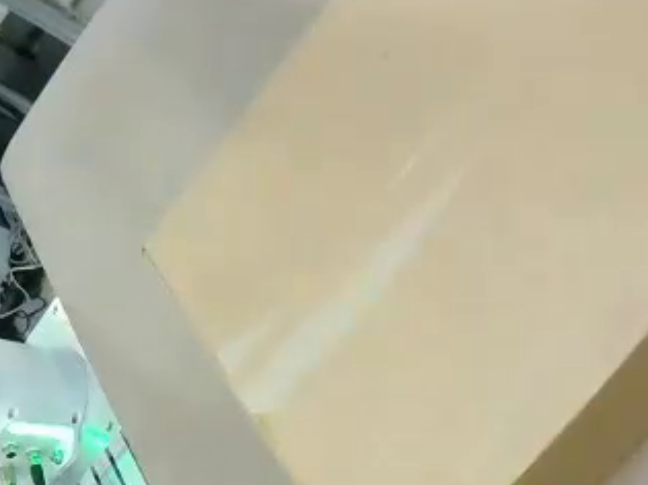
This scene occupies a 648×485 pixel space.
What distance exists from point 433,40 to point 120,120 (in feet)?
1.507

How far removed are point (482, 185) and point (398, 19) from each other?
112mm

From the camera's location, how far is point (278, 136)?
399 mm

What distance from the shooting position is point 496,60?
1.047 feet

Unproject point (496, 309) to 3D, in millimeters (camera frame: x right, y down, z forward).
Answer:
(68, 25, 284)

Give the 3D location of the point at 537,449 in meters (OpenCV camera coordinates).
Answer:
(0.079, 0.073, 0.256)

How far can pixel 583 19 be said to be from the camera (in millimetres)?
295

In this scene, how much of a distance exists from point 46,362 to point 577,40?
639 mm

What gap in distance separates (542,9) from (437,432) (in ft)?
0.613

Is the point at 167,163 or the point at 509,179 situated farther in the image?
the point at 167,163

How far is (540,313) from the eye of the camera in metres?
0.272

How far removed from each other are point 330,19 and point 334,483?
0.246m

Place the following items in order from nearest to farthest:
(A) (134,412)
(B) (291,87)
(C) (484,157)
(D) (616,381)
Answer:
(D) (616,381) → (C) (484,157) → (B) (291,87) → (A) (134,412)

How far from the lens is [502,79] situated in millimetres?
314

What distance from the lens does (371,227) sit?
0.338 meters

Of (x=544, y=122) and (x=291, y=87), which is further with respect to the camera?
(x=291, y=87)

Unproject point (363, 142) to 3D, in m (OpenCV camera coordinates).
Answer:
(0.019, -0.048, 0.358)

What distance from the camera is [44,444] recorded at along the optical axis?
728mm

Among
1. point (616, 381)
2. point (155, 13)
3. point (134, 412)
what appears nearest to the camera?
point (616, 381)

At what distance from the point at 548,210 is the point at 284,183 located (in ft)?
0.492

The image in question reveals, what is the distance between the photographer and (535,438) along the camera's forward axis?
0.258 metres

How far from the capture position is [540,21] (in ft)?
1.015

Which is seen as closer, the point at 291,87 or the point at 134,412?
the point at 291,87
